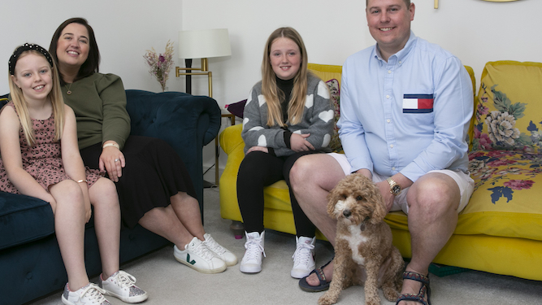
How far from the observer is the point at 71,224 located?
65.1 inches

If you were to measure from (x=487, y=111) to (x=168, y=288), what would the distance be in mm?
1739

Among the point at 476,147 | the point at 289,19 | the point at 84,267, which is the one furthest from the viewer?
the point at 289,19

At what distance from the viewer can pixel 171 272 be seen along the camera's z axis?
2056 millimetres

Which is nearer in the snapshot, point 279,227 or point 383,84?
point 383,84

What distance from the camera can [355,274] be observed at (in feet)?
6.22

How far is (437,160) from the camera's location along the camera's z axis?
5.89 ft

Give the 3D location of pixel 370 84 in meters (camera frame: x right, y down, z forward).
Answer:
(0.39, -0.27, 1.97)

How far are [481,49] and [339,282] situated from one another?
5.62ft

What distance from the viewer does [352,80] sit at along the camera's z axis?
2026mm

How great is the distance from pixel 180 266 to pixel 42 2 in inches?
68.1

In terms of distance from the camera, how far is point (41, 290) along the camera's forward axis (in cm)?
168

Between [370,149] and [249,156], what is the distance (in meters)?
0.54

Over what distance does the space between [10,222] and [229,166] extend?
1.12 m

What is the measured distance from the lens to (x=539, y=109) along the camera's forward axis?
7.74 feet

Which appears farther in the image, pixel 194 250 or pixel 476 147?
pixel 476 147

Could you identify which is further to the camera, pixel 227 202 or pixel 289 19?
pixel 289 19

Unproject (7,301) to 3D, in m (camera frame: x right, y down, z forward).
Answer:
(-0.87, 0.49, 1.58)

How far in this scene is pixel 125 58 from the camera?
3.32m

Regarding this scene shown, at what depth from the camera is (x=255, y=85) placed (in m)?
2.35

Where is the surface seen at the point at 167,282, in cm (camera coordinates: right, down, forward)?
(-41, 52, 195)

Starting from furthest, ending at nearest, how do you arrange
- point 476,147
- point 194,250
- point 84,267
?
point 476,147, point 194,250, point 84,267

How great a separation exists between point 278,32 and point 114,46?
147 cm
